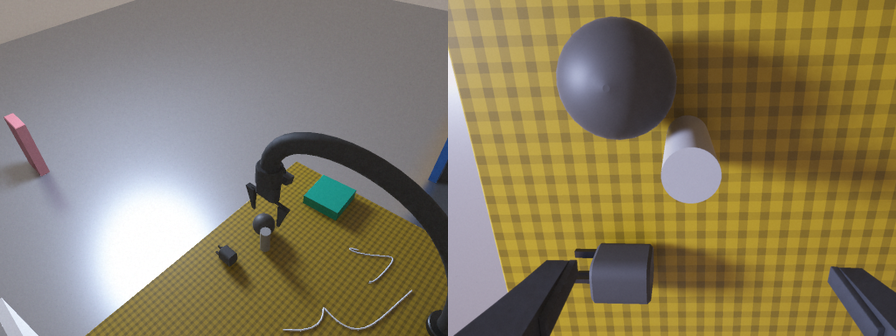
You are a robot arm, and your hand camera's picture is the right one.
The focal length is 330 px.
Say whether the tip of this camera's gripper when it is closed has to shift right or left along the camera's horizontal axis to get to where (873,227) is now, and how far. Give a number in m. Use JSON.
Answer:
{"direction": "right", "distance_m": 0.157}

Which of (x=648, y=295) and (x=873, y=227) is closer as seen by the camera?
(x=648, y=295)

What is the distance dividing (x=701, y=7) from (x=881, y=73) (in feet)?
0.435

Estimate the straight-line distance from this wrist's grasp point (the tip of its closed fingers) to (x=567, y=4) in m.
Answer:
0.196

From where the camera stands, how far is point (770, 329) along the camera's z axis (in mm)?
311

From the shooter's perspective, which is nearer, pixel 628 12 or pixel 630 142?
pixel 628 12

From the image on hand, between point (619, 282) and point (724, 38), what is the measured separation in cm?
19.0

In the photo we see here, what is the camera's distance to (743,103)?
0.779ft

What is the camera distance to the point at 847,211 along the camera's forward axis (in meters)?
0.266

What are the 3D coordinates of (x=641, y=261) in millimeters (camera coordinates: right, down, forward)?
(-23, 71, 250)

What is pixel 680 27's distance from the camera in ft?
0.724

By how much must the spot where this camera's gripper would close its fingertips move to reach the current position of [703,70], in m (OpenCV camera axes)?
(0.012, -0.101, 0.124)

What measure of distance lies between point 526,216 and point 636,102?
6.43 inches

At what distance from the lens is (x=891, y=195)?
261mm

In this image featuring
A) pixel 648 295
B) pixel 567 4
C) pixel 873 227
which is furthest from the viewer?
pixel 873 227

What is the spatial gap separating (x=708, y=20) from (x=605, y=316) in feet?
0.887

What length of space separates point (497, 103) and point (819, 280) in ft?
0.989

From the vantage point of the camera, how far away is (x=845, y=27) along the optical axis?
219 mm

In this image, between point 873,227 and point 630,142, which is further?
point 873,227

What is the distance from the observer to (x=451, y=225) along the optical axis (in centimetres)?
110.2

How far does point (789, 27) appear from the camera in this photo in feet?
0.720

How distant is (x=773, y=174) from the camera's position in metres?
0.256

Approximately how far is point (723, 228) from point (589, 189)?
11.4cm

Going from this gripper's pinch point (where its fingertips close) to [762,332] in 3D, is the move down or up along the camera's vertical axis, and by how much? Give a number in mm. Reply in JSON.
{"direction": "down", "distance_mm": 124}

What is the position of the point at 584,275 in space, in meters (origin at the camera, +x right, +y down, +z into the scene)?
(-0.069, 0.085, 0.259)

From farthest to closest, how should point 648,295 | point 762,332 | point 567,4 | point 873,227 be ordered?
point 762,332 > point 873,227 > point 648,295 > point 567,4

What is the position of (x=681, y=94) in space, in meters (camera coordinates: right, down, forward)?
(0.006, -0.053, 0.236)
